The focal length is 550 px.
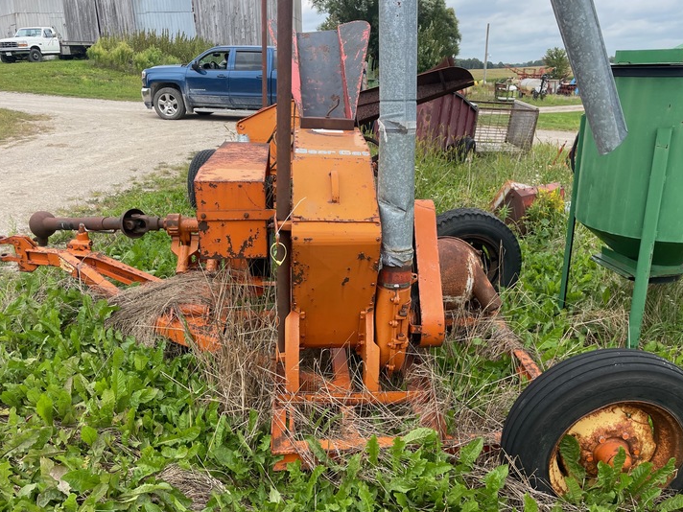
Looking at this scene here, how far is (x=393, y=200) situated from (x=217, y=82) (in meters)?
12.4

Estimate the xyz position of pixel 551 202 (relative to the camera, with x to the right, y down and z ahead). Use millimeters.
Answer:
(2146, -545, 5561)

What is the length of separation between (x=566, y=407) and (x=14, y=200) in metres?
6.61

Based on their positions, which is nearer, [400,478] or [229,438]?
[400,478]

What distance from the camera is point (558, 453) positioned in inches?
90.5

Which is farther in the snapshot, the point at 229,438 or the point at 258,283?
the point at 258,283

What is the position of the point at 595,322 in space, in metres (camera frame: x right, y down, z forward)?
(1.73, 0.45, 3.69)

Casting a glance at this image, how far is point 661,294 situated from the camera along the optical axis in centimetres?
403

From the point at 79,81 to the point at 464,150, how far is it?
54.4 feet

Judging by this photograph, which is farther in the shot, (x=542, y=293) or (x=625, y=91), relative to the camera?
(x=542, y=293)

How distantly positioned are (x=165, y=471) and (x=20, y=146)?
31.1 feet

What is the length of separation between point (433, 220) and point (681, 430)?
137cm

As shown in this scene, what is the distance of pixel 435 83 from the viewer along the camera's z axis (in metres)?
3.69

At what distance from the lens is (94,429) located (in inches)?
101

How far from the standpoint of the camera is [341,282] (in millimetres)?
2278

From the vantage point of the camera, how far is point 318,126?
2.65 m

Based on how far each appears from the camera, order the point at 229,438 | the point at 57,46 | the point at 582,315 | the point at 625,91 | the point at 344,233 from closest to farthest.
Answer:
the point at 344,233 < the point at 229,438 < the point at 625,91 < the point at 582,315 < the point at 57,46

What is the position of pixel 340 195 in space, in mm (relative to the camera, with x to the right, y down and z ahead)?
(-5, -248, 2231)

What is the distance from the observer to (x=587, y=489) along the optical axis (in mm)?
2283

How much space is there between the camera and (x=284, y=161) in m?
2.01

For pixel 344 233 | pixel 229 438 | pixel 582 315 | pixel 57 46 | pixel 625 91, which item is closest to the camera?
pixel 344 233

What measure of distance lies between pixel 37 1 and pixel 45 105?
16.5 m

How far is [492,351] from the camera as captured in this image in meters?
3.23
